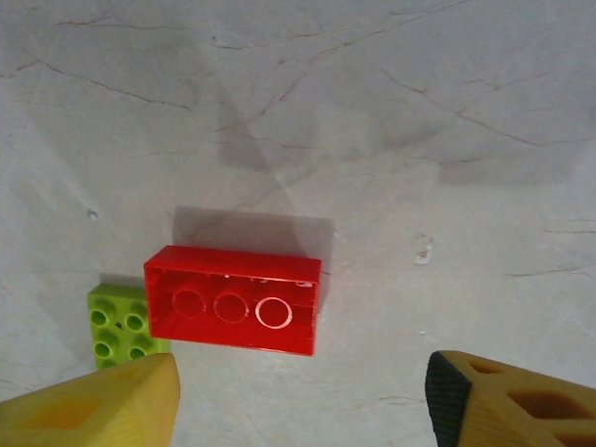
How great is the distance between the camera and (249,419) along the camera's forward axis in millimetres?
184

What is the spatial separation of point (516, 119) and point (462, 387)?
9.8cm

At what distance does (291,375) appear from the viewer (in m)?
0.173

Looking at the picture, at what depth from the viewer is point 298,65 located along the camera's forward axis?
13.4cm

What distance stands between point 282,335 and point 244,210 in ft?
0.163

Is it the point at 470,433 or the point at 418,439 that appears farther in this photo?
the point at 418,439

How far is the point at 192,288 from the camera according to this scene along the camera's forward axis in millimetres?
141

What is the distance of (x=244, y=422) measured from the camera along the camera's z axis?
0.185 m

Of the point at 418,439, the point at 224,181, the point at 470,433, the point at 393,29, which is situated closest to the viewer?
the point at 470,433

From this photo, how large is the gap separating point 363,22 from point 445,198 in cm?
6.8

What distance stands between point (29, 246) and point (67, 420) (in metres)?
0.126

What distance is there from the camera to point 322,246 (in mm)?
153

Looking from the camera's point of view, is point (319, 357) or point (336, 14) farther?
point (319, 357)

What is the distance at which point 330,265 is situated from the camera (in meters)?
0.155

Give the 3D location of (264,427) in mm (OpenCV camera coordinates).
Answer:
(-16, 100, 185)

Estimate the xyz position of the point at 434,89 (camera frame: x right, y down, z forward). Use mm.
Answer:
(46, -46, 131)

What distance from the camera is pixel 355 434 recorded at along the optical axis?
0.590ft

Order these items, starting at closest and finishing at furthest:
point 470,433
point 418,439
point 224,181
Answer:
point 470,433, point 224,181, point 418,439

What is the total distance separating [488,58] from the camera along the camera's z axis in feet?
0.415

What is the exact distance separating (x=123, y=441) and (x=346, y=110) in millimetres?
116

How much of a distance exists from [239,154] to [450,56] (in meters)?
0.081

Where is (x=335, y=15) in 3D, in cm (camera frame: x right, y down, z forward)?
(1.2, -6.9, 12.8)

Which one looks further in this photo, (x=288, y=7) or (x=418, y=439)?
(x=418, y=439)
